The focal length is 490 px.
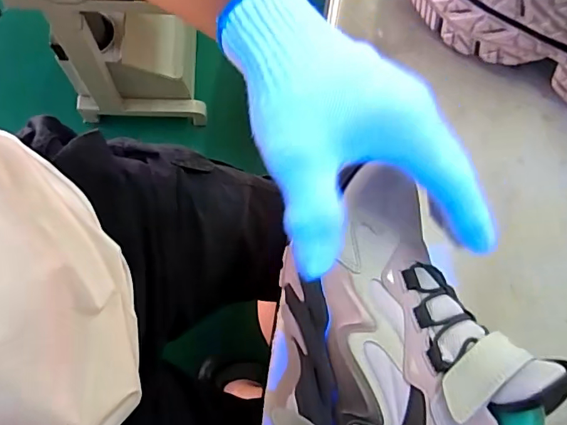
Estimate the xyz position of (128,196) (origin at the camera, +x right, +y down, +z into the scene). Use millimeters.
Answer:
(-161, -16, 498)

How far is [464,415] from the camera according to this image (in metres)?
0.258

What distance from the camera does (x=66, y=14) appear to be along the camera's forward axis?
738mm

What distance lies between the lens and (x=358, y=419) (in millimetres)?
282

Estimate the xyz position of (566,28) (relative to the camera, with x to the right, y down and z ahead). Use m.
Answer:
(0.201, -0.132, 0.371)

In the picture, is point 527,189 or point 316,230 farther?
point 527,189

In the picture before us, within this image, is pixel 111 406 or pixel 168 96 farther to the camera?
pixel 168 96

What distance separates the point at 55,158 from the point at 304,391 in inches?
12.74

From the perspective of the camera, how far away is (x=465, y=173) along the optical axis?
0.273m

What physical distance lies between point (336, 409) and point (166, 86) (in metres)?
0.903

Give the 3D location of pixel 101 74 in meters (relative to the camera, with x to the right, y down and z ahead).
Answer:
(-0.341, -0.257, 0.897)

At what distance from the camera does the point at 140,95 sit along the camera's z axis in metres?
1.092

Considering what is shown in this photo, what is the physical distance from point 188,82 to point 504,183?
797 mm

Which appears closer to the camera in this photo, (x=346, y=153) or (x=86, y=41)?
(x=346, y=153)

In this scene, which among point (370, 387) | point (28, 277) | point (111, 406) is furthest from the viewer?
point (111, 406)

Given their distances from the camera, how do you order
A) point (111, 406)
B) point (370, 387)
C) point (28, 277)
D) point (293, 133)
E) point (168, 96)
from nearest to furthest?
point (293, 133) → point (370, 387) → point (28, 277) → point (111, 406) → point (168, 96)

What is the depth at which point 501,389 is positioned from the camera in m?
0.257

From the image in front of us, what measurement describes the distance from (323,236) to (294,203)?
2.3 cm

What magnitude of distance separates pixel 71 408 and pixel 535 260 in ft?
1.206

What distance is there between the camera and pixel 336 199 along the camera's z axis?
25.4cm

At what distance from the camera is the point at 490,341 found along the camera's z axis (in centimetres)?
27.3

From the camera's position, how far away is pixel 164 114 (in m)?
1.121

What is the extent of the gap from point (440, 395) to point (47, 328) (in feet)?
0.866
